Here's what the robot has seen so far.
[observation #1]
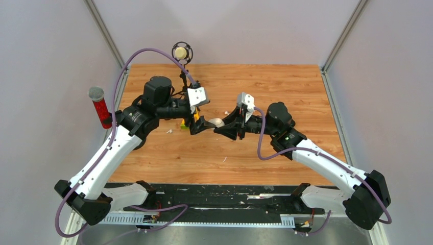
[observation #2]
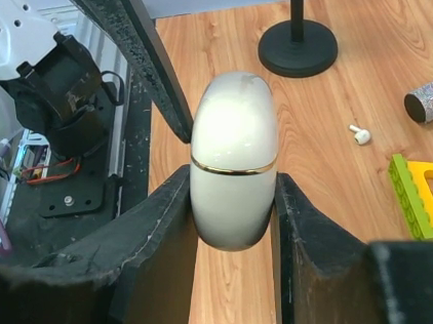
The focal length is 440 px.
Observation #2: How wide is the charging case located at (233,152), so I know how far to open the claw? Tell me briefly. 0.8 inches or so.
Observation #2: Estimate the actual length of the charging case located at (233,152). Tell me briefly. Estimated 1.8 inches.
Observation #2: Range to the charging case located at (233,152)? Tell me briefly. 4.0 inches from the camera.
